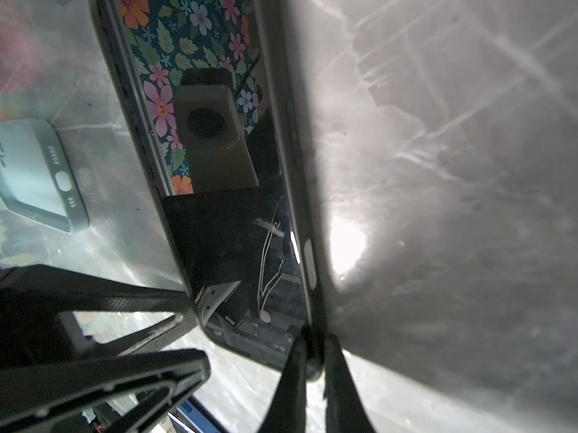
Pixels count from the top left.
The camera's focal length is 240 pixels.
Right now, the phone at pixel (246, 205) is 58 millimeters from the gripper tips.
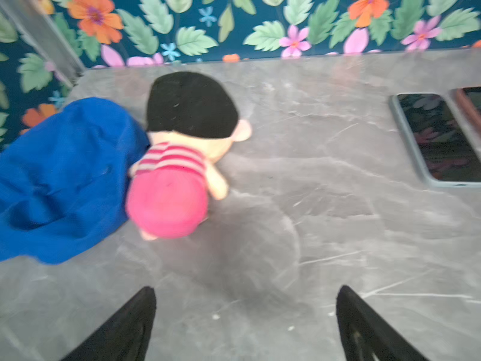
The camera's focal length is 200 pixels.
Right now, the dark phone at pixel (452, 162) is 314 millimeters from the gripper tips.
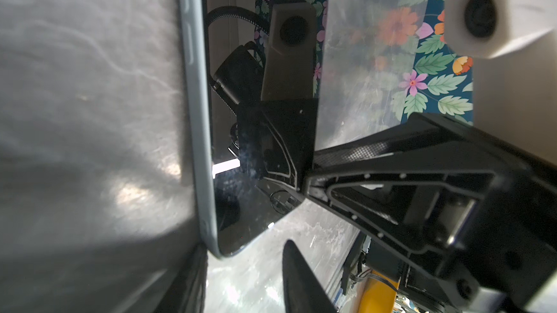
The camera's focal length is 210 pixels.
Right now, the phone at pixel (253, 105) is 61 millimeters from the gripper tips.
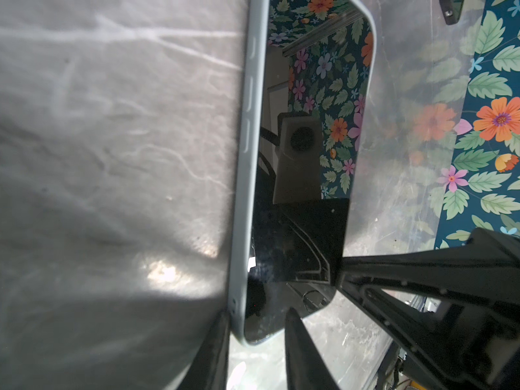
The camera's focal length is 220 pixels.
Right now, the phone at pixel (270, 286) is 15 millimeters from the gripper tips.
